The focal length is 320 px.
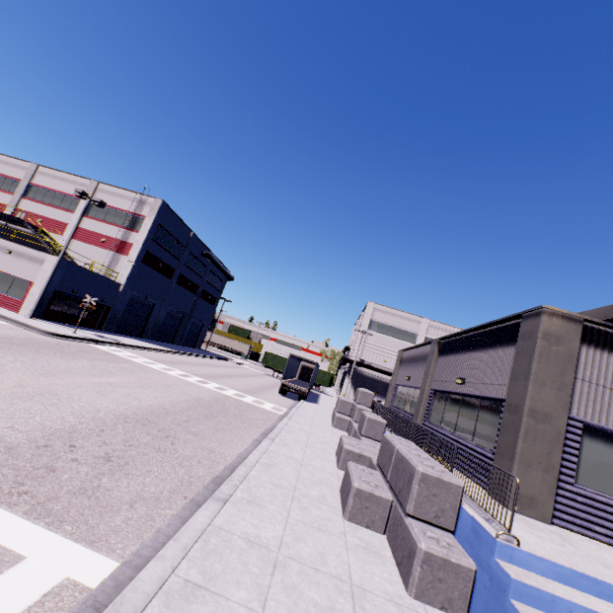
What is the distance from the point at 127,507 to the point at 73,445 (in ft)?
8.59

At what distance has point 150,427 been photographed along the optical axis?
9.81m

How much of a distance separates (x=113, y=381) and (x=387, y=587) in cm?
1315

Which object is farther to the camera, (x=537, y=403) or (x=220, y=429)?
(x=220, y=429)

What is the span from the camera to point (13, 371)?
35.0ft

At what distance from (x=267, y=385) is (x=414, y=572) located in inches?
1206

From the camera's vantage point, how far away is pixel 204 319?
5395 cm

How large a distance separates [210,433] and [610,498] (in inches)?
440

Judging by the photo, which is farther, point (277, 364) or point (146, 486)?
point (277, 364)

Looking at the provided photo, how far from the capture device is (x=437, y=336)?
148ft

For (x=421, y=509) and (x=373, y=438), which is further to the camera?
(x=373, y=438)

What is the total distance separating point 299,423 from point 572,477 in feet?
39.5

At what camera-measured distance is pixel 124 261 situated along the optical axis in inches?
1290

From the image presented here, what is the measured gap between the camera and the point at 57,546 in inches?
167

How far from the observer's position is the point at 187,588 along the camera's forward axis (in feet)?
12.9

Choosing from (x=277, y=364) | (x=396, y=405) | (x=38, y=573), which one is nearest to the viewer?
(x=38, y=573)

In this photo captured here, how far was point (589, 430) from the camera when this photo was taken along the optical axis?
7.93 meters

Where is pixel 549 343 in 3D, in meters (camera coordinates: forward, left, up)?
(8.09, -6.17, -0.93)

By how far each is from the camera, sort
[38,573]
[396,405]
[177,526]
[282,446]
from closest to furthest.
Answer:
[38,573]
[177,526]
[282,446]
[396,405]

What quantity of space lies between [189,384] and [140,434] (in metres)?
10.8

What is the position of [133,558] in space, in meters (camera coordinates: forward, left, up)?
(4.38, 2.39, -3.48)

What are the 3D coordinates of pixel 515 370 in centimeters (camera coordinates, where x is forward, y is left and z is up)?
(868, -571, -176)

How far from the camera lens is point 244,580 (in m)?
4.39
